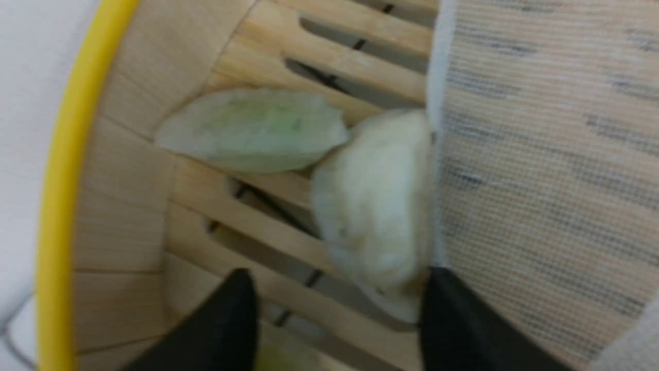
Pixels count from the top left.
The z-distance from the camera to point (198, 151) is 5.0 inches.
Point (331, 50) appears at a camera distance of 5.3 inches.
Point (202, 309) lies at roughly 3.7 inches from the camera.
The z-distance from the camera to point (289, 191) is 5.2 inches.
